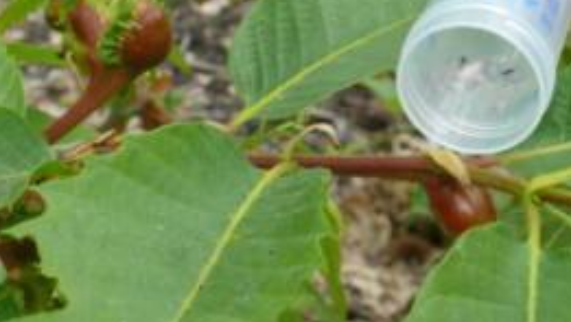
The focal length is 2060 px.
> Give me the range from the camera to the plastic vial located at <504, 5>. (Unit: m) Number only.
0.386
